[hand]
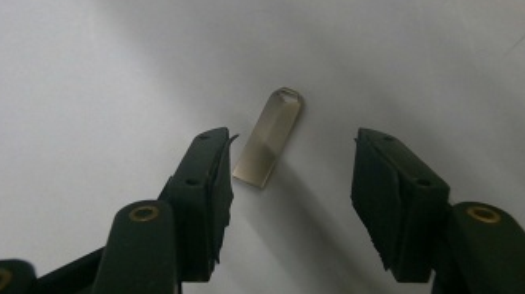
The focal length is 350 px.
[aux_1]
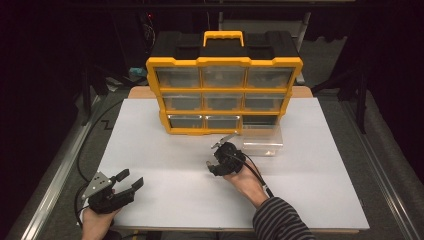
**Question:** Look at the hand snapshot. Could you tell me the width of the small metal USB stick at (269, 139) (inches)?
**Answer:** 0.5

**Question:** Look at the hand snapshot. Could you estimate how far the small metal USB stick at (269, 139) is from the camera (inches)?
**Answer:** 4.9

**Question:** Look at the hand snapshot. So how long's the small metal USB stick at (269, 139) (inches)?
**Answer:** 1.5

